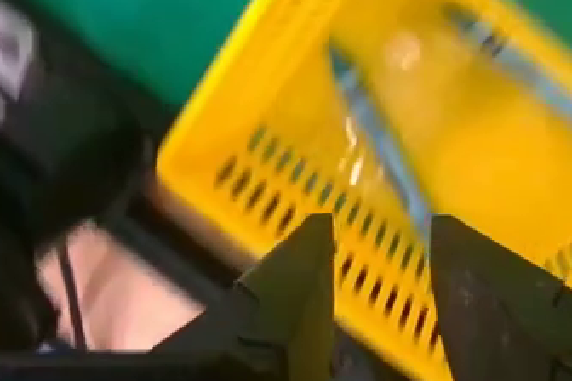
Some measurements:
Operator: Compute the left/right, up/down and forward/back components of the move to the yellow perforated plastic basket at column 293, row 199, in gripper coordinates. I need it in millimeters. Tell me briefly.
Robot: Move 26 mm left, 39 mm down and 97 mm forward.
